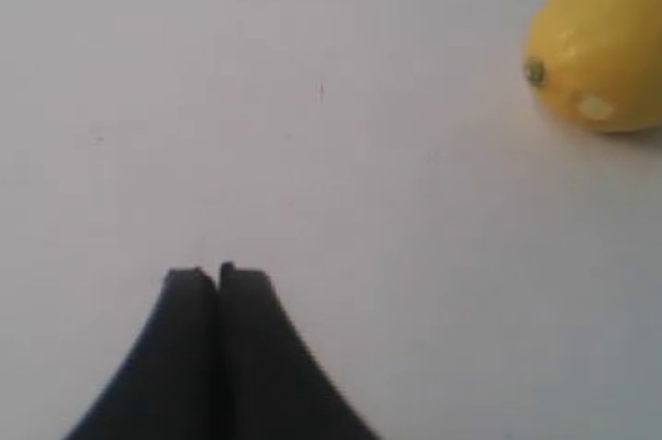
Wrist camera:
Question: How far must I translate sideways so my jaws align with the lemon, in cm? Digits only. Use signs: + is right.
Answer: +13.1

